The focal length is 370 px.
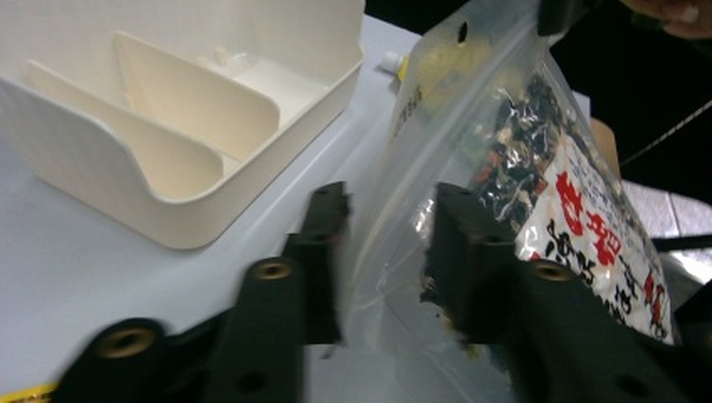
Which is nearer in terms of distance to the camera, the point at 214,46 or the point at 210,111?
the point at 210,111

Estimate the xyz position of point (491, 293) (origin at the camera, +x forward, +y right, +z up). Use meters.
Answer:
(0.077, 0.029, -0.019)

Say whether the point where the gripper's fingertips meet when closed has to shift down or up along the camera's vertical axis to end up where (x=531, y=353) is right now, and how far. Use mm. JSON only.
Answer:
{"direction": "down", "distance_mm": 19}

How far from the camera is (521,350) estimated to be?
0.218 feet

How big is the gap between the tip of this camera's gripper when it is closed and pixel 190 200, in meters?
0.101

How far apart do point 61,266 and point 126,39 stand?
0.475ft

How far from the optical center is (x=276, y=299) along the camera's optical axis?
0.208 ft

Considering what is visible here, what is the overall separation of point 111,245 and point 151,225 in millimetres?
35

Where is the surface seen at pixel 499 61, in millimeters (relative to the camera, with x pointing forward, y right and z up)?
(152, 60, 59)

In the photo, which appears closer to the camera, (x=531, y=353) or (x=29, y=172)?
(x=531, y=353)

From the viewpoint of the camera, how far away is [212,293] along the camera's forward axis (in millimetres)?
191

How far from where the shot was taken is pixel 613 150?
1.387 ft

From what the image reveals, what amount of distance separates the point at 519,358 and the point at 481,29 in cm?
14.1

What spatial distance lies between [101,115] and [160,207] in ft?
0.228

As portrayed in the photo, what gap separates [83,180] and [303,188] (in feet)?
0.410

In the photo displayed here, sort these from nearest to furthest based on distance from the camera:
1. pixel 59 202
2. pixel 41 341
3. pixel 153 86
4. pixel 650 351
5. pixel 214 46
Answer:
pixel 650 351 → pixel 41 341 → pixel 59 202 → pixel 153 86 → pixel 214 46

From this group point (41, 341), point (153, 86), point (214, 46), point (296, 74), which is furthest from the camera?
point (296, 74)

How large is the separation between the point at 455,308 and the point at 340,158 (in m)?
0.213

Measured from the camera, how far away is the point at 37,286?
177 millimetres

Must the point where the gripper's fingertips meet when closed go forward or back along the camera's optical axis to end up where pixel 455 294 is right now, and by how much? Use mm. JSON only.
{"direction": "back", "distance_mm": 30}

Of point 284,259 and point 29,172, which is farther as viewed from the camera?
point 29,172

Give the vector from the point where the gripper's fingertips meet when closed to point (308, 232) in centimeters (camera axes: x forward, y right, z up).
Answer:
(-3.0, -2.1, 0.0)

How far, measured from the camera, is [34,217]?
7.93 inches

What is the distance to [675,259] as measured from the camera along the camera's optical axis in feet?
4.067

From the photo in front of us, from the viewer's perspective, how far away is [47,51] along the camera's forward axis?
8.09 inches

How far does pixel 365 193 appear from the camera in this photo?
0.265 metres

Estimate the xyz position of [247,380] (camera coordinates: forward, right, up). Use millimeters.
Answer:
(48, -14, -24)
